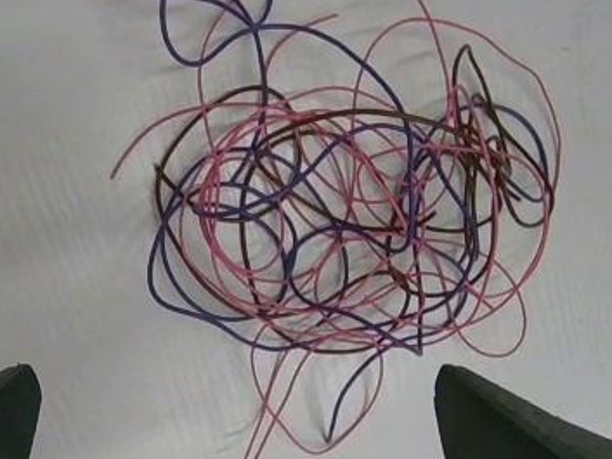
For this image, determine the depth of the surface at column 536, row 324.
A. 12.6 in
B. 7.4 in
A. 12.6 in

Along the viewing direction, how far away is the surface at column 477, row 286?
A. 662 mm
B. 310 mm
B. 310 mm

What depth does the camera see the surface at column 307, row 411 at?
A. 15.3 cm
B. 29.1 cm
B. 29.1 cm

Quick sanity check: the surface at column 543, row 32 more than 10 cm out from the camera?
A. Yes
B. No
A. Yes

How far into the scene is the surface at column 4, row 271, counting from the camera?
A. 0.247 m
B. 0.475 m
A. 0.247 m

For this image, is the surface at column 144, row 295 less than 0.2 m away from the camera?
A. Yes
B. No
B. No

